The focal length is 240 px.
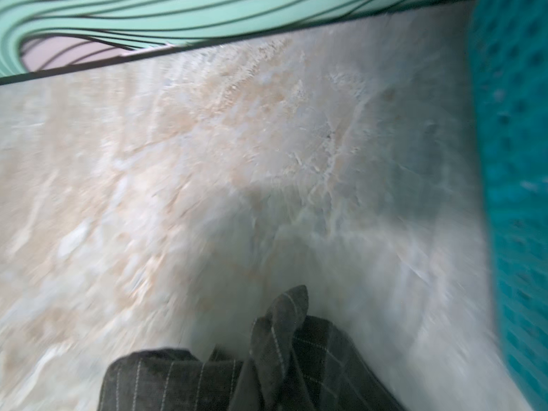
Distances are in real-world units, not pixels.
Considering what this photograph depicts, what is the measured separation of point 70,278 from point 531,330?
272 millimetres

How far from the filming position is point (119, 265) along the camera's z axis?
6.69 inches

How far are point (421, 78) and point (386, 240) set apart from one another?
0.318ft

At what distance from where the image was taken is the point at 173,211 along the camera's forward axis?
0.17 m

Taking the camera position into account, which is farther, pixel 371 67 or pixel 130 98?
pixel 130 98

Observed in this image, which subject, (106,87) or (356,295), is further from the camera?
(106,87)

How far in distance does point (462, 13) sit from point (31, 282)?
34.9 centimetres

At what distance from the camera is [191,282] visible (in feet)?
0.53

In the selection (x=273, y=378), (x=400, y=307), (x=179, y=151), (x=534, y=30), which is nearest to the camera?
(x=273, y=378)

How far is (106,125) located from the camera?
0.18 meters

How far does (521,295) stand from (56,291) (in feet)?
0.93

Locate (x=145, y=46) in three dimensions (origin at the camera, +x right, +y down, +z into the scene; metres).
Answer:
(-0.099, -0.115, 0.178)

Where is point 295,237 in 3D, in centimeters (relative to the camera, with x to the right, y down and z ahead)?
(1.4, 1.9, 15.4)

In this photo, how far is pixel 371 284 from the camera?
0.478ft

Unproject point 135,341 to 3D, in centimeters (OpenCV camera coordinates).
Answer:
(-9.7, 8.9, 16.5)

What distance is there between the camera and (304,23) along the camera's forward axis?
0.16 metres

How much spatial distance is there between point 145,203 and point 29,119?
12.9 cm

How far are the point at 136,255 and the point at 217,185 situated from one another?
0.08 m

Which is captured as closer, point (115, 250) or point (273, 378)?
point (273, 378)

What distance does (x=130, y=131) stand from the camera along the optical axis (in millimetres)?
176

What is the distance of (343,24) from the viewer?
0.16 metres

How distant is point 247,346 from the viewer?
0.15 m

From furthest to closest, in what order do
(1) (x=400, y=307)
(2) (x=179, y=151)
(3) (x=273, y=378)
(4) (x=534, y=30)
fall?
(2) (x=179, y=151), (1) (x=400, y=307), (4) (x=534, y=30), (3) (x=273, y=378)
